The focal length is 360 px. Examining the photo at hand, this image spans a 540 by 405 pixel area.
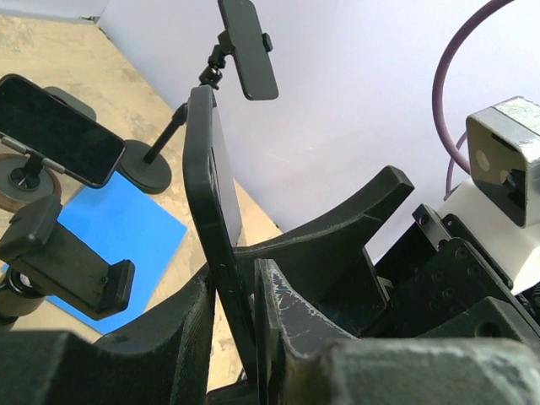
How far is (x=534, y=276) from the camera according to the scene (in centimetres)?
15.0

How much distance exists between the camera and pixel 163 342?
0.226 ft

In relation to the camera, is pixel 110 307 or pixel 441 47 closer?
pixel 110 307

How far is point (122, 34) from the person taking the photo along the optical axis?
86.7 centimetres

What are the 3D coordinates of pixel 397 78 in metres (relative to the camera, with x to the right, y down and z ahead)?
(0.251, -0.244, 0.718)

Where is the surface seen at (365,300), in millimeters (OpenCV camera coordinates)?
(53, 54, 200)

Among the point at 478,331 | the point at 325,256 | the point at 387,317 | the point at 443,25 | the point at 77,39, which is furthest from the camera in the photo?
the point at 77,39

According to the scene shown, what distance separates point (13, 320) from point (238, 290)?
196 millimetres

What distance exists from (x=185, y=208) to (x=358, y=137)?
395 millimetres

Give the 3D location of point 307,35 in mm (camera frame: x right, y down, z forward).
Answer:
(76, -341, 742)

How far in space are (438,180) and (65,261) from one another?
0.74m

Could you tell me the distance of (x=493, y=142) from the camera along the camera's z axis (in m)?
0.15

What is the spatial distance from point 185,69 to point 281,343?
2.865 ft

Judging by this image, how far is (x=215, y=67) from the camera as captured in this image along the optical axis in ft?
1.74

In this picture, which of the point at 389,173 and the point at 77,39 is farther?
the point at 77,39

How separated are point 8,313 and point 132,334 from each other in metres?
0.19

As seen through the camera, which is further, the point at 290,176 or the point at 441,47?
the point at 290,176

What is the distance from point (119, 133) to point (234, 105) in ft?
0.95

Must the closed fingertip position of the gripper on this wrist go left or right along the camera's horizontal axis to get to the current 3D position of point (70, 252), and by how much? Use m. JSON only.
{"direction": "left", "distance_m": 0.100}

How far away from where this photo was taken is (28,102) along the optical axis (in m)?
0.40

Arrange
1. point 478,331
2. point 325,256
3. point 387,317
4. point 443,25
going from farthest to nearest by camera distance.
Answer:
point 443,25
point 325,256
point 387,317
point 478,331

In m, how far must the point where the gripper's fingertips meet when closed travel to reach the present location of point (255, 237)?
0.62

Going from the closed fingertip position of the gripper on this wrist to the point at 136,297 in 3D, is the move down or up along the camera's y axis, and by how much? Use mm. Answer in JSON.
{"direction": "down", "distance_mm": 99}

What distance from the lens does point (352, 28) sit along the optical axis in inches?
28.04

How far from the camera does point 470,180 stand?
0.606 feet

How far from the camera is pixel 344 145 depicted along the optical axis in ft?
2.62

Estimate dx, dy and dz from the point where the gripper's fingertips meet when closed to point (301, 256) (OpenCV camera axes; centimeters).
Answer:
(2.9, 0.4, 6.1)
